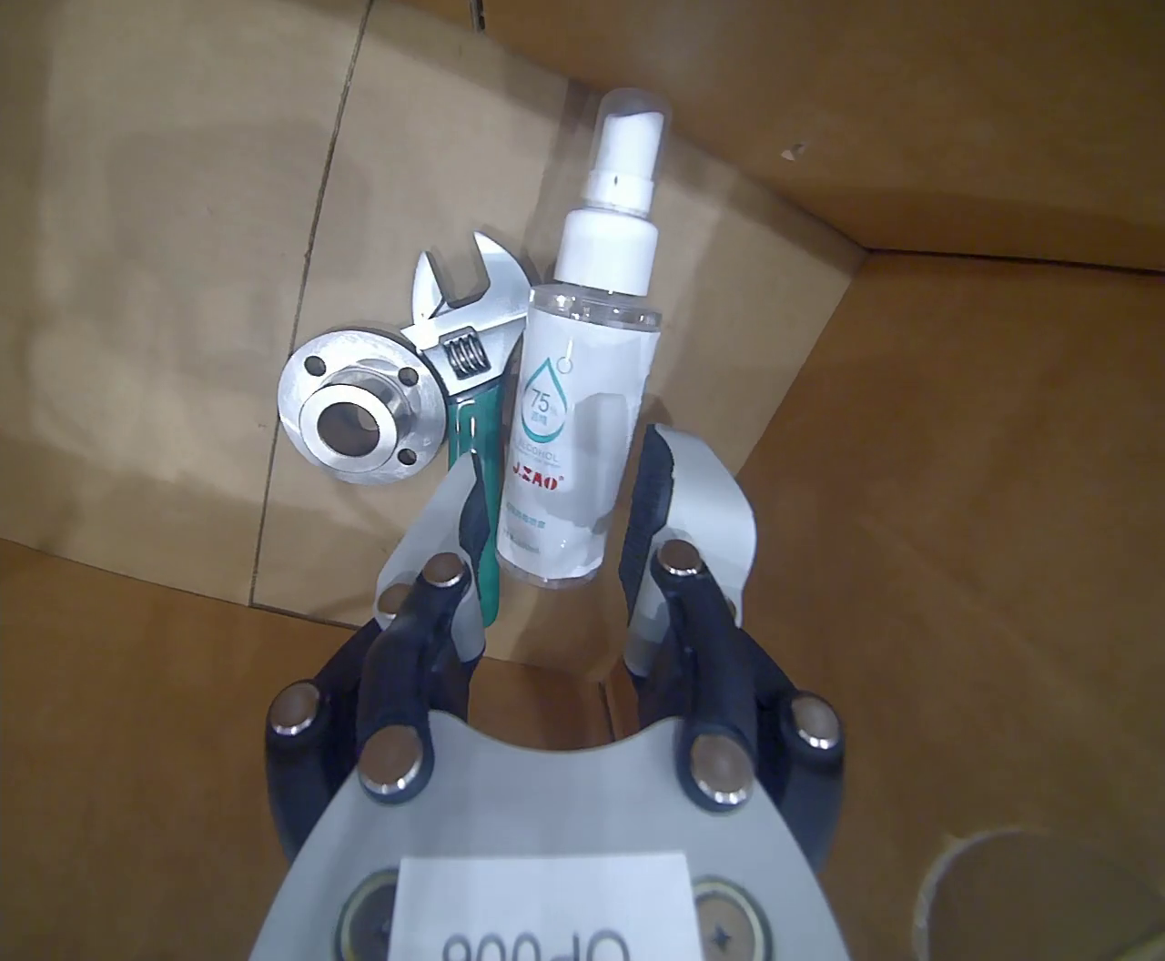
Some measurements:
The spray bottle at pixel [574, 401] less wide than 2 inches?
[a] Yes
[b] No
a

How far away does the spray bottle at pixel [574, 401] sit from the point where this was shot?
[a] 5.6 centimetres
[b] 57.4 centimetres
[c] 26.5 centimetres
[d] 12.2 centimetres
d

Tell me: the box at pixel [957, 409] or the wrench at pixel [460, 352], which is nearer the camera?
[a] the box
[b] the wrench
a

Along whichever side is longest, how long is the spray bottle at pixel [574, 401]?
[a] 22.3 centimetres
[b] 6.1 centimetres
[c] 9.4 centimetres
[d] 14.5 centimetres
d

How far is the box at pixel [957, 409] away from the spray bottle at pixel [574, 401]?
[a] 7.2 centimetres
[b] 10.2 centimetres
b

